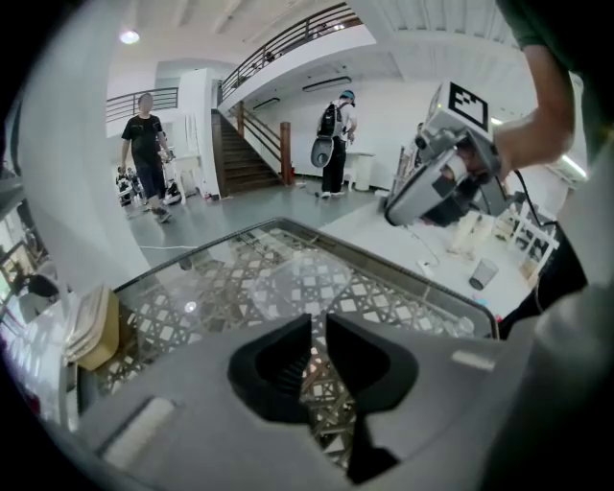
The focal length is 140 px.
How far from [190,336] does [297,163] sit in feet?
15.33

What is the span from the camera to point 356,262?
32.9cm

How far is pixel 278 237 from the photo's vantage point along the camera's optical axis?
1.314 feet

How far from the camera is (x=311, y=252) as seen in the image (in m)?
0.35

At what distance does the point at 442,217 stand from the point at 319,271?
23.6 centimetres

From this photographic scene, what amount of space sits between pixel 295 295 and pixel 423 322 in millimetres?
232

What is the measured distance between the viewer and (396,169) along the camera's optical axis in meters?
2.61

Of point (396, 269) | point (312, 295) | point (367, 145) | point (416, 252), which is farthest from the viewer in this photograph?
point (367, 145)

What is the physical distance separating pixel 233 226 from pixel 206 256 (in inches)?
41.15

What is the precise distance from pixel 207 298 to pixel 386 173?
3.53 meters

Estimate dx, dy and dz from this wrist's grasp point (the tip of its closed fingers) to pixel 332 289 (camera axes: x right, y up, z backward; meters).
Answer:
(0.027, -0.028, -0.152)

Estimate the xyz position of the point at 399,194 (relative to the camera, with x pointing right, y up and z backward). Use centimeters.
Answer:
(11.2, 6.7, -16.8)

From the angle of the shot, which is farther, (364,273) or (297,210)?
(297,210)

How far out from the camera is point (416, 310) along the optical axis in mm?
219

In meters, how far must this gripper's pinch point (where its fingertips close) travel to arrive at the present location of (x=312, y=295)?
0.14

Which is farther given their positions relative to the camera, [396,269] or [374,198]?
[374,198]

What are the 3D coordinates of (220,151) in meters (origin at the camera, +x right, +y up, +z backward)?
(-1.377, 1.395, -1.707)

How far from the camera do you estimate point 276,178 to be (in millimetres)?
2923

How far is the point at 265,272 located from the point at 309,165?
424.8 cm

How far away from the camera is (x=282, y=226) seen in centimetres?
47.4

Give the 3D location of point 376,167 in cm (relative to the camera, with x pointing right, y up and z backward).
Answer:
(138.8, 172.1, -283.5)

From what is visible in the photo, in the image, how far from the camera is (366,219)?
83.84 inches

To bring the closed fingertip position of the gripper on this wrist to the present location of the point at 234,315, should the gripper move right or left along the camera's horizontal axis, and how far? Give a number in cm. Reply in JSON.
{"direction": "left", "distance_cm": 13.3}

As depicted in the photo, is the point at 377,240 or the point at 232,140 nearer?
the point at 377,240

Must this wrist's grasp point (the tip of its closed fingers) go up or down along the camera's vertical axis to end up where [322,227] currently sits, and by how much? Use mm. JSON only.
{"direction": "up", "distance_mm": 211}

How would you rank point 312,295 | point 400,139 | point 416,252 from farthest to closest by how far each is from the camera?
point 400,139
point 416,252
point 312,295

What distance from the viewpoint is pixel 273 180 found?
282.5 cm
